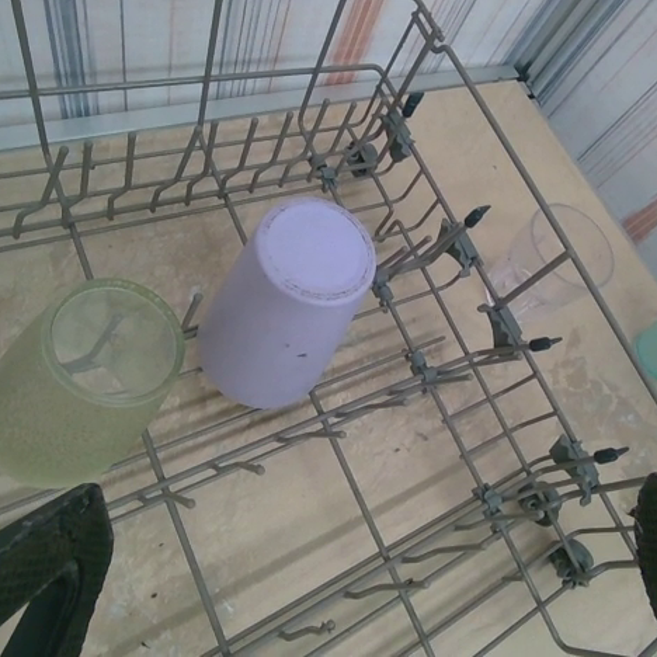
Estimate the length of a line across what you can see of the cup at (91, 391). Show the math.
Actual size ~ 6.5 cm
Edge pixels: (18, 337), (143, 431)
Size in pixels = sqrt((143 - 18)**2 + (431 - 337)**2) = 156 px
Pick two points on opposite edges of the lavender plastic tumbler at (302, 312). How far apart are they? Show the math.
Actual size ~ 6.8 cm
Edge pixels: (230, 271), (343, 335)
Size in pixels = sqrt((343 - 230)**2 + (335 - 271)**2) = 130 px
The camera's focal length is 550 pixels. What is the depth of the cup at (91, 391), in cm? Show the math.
Distance from the camera = focal length * actual size / size in pixels = 550 * 6.5 / 156 = 22.9 cm
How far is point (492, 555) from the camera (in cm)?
41.0
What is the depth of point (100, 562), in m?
0.091
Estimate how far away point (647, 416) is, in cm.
52.5
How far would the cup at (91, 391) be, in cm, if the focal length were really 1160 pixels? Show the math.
Distance from the camera = focal length * actual size / size in pixels = 1160 * 6.5 / 156 = 48.3 cm
